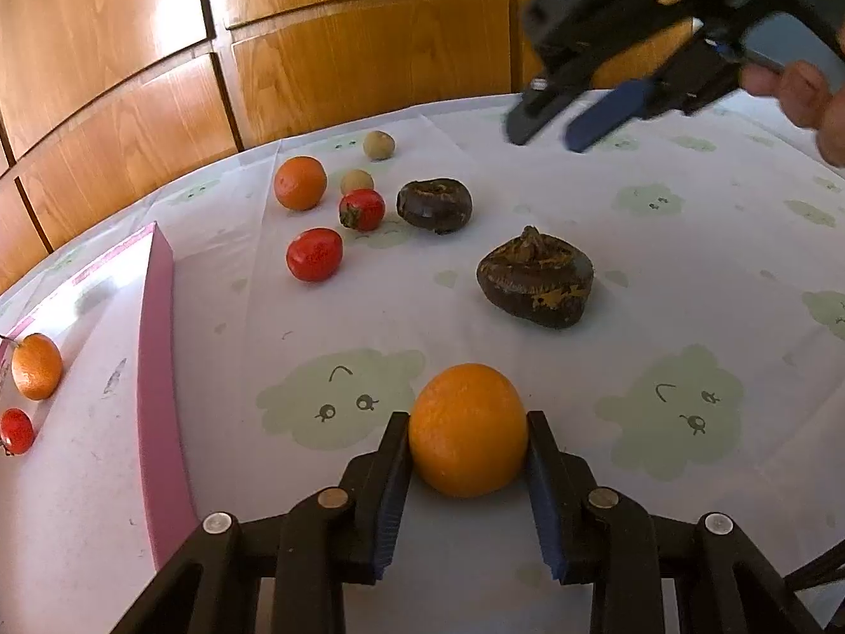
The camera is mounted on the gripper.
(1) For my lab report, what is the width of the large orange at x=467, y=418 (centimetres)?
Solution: 3.2 cm.
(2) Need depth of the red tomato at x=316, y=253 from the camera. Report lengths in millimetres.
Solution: 178 mm.
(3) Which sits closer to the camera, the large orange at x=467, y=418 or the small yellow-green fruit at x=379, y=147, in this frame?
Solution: The large orange.
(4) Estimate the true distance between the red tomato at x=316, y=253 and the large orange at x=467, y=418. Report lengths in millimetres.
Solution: 123 mm.
